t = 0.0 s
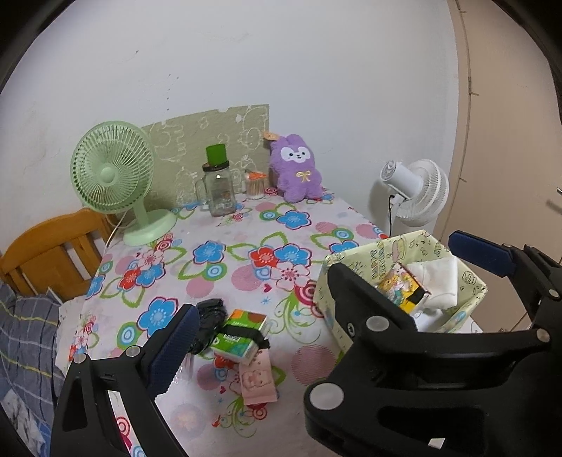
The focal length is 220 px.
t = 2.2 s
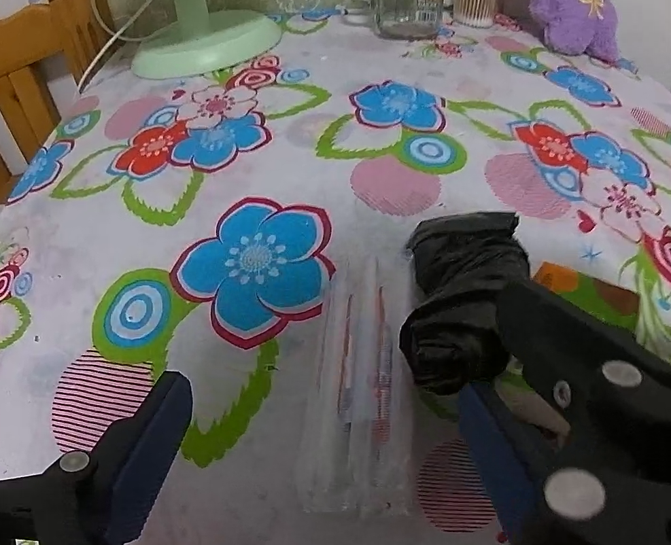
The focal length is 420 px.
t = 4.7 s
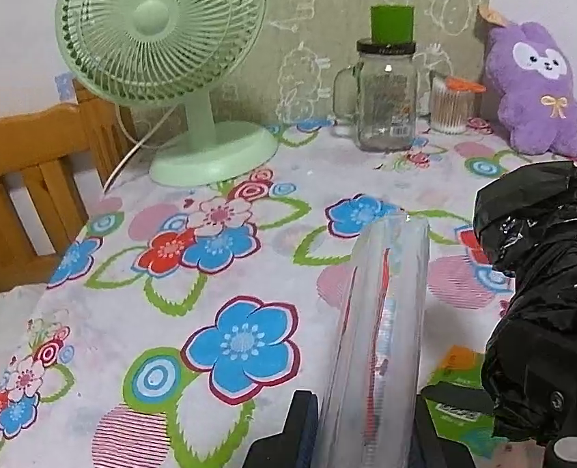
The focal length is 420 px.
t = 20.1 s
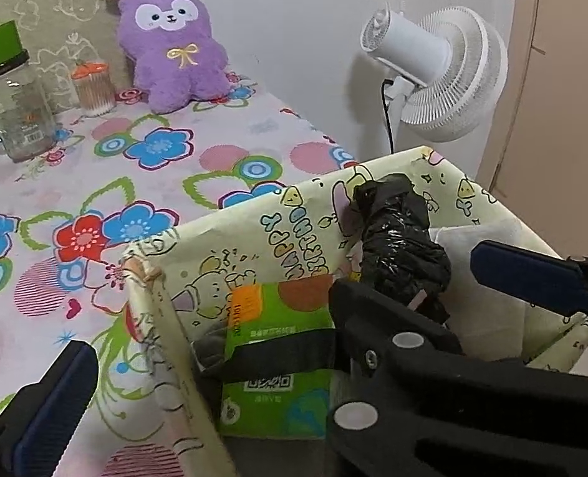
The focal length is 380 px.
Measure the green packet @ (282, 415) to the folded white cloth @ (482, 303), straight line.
11.4 cm
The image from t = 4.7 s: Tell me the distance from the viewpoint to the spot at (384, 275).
12.2 cm
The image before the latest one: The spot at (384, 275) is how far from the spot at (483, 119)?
59.4 cm
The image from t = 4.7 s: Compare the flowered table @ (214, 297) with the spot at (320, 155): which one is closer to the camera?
the flowered table @ (214, 297)
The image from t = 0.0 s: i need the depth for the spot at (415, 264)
29.1 cm
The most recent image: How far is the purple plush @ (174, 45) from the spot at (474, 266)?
46.5 cm
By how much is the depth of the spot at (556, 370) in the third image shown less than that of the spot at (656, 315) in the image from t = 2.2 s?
9.6 cm
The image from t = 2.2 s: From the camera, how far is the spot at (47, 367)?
17.0 cm
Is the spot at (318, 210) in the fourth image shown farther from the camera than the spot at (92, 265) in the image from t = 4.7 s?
no
